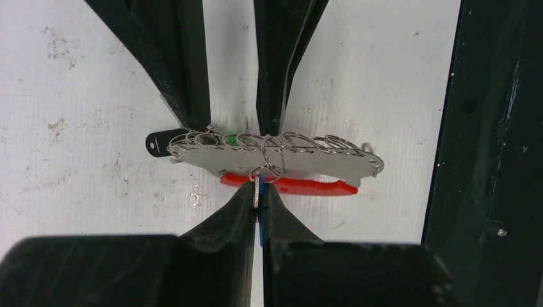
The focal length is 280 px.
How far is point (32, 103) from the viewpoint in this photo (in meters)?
0.235

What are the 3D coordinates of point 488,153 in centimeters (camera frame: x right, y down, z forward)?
(21.6, -0.4, 27.0)

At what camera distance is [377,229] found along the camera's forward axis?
271mm

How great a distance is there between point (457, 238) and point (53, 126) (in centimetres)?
39.6

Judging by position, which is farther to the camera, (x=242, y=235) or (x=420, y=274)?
(x=242, y=235)

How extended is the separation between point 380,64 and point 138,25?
22.4cm

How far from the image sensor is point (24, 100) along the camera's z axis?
0.769 ft

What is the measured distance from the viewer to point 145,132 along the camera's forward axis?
0.245 metres

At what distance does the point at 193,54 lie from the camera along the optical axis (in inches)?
4.20

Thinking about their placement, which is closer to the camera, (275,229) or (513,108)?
(275,229)

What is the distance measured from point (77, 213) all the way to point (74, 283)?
0.885 feet

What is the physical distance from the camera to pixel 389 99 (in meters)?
0.258

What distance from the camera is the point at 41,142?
0.239 metres

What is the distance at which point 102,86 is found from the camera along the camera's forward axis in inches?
9.36

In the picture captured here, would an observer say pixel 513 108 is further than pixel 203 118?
Yes

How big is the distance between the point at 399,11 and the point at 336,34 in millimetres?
62

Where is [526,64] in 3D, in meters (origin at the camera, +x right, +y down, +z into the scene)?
(0.244, -0.088, 0.261)
